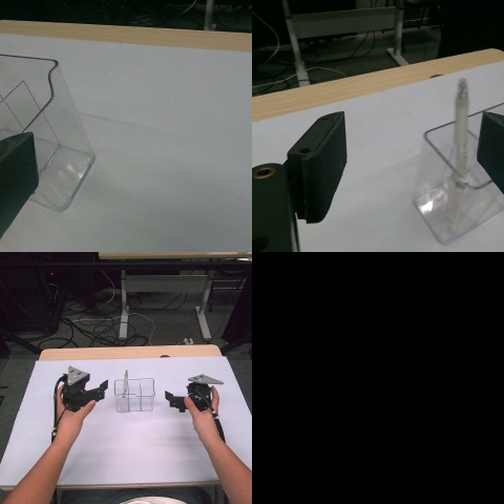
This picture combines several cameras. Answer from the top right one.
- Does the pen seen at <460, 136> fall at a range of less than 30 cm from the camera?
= yes
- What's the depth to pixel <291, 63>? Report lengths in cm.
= 167.7
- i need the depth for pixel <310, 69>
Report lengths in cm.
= 163.1
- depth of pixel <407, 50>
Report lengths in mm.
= 1899
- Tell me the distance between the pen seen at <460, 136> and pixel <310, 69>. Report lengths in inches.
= 62.5
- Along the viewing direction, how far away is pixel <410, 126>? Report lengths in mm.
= 335
